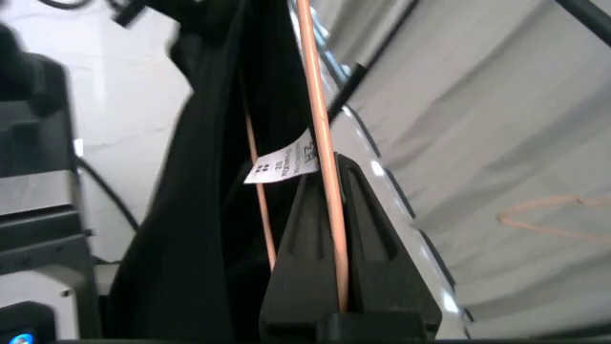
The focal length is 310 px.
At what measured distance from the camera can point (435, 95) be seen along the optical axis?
1487 millimetres

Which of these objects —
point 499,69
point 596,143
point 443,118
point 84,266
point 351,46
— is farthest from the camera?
point 351,46

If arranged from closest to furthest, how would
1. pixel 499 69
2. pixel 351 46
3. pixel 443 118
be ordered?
1. pixel 499 69
2. pixel 443 118
3. pixel 351 46

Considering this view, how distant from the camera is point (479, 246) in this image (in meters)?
1.409

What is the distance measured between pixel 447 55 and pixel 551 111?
506 millimetres

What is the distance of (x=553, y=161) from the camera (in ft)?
3.755

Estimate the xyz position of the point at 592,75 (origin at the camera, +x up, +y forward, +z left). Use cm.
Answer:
(32.2, 103.3, -98.0)

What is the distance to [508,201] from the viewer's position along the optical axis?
51.14 inches

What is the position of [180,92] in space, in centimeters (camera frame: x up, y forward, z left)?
(37.4, 145.8, 57.7)

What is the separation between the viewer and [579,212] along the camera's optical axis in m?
1.098

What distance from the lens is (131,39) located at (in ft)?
4.965

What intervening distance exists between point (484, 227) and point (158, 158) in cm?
144.1

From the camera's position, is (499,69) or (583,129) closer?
(583,129)

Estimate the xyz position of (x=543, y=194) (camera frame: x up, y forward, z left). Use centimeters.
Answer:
(-9.0, 118.4, -93.4)

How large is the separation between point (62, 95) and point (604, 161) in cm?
147.8

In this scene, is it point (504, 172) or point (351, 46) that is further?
point (351, 46)

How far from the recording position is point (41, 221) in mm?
346

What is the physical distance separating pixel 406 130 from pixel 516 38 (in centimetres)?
60.4

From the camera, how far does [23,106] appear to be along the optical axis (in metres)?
0.400

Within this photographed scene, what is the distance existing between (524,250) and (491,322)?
33.8 centimetres

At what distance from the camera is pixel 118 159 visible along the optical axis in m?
1.157

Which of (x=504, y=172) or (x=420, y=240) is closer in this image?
(x=504, y=172)

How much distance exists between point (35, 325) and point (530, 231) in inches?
59.77
